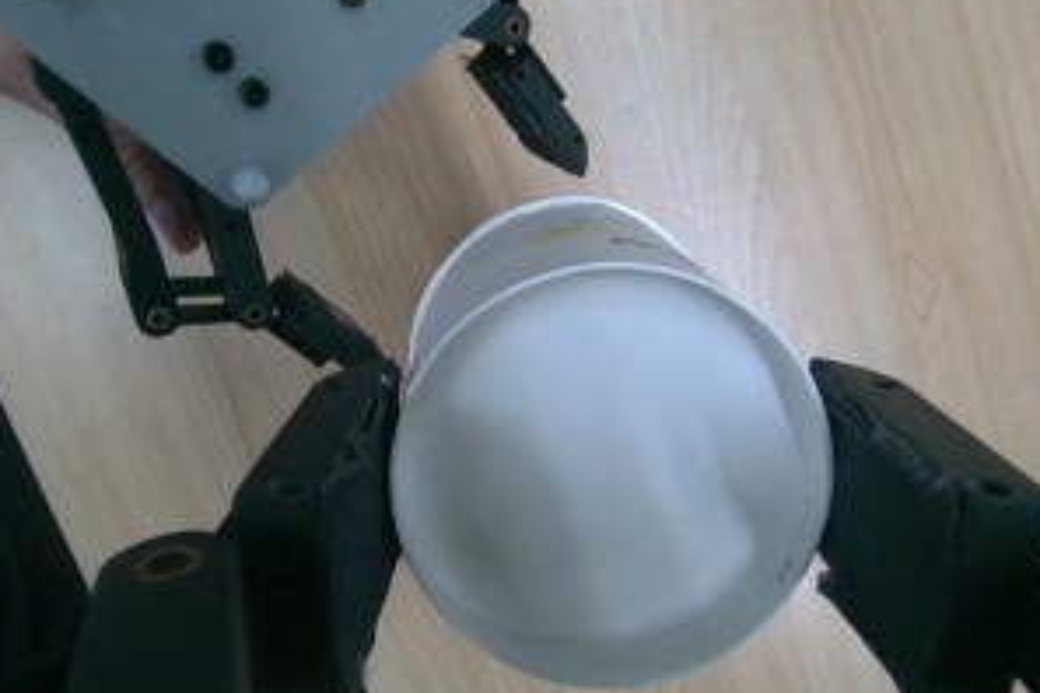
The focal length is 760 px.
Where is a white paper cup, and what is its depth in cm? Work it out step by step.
Position in the image: (611, 456)
Endpoints: (446, 618), (734, 298)
Span in the image = sqrt((734 - 446)**2 + (618 - 298)**2) = 431 px
True span ~ 5.1 cm
Distance = focal length * true span / span in the image = 760 * 5.1 / 431 = 9.0 cm
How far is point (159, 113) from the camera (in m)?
0.111
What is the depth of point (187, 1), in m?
0.106
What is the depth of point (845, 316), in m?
0.326
